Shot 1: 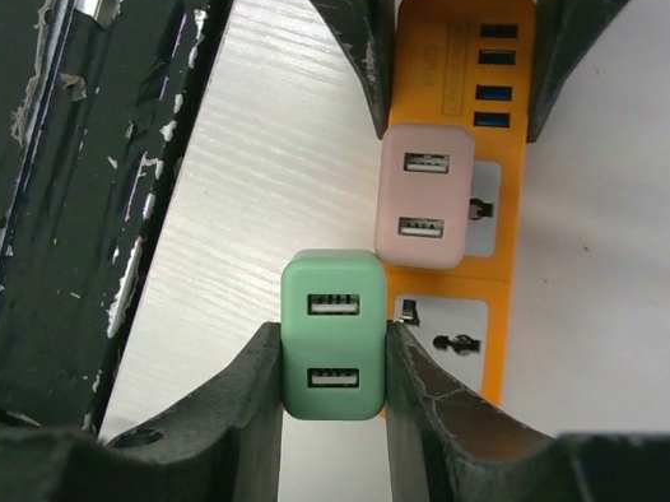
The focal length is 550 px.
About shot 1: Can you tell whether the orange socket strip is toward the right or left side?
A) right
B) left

A) right

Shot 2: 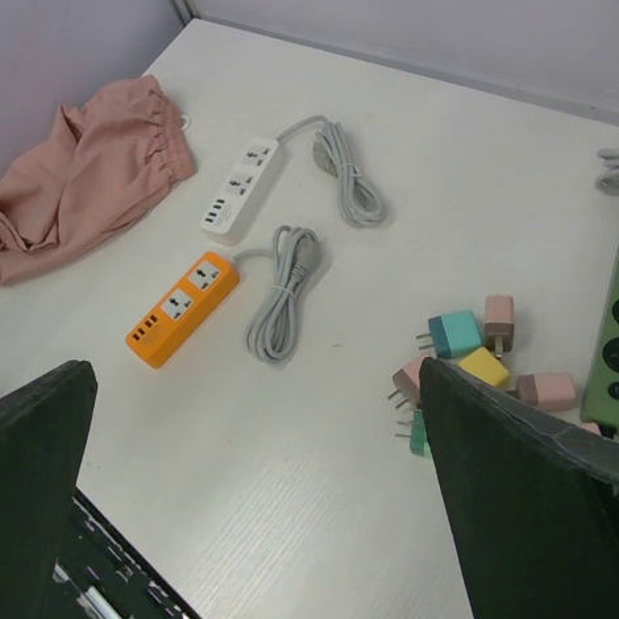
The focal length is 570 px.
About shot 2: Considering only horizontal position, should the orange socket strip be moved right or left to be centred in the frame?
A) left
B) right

B) right

